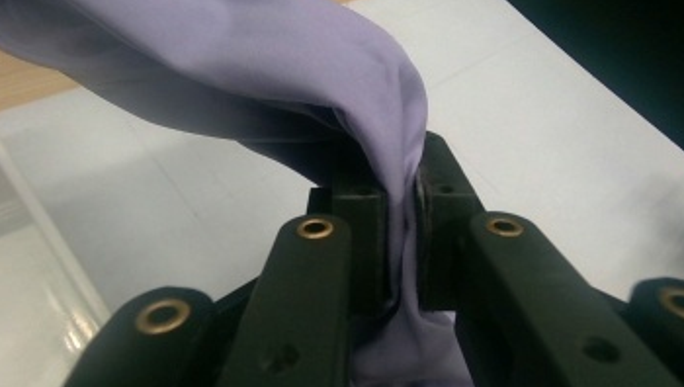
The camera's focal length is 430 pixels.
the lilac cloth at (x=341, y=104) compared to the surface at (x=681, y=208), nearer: The lilac cloth at (x=341, y=104).
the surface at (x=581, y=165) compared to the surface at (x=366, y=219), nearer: The surface at (x=366, y=219).
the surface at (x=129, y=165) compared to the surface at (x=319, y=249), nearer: The surface at (x=319, y=249).
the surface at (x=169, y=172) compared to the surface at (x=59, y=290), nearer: The surface at (x=59, y=290).
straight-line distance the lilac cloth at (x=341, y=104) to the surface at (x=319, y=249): 0.033 m.
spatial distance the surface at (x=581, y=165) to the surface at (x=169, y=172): 0.419 m.
